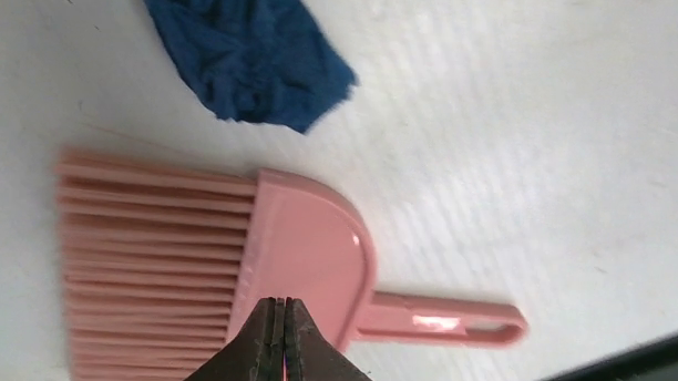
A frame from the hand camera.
### Tell me how much farther the gripper must advance to line up with the pink hand brush.
0.028 meters

### Could you estimate how far the thin pink handle is from the camera?
0.209 meters

### State the lateral offset of the thin pink handle with respect to the gripper tips.
right by 0.045 meters

### sideways offset the pink hand brush vs gripper
left by 0.037 meters

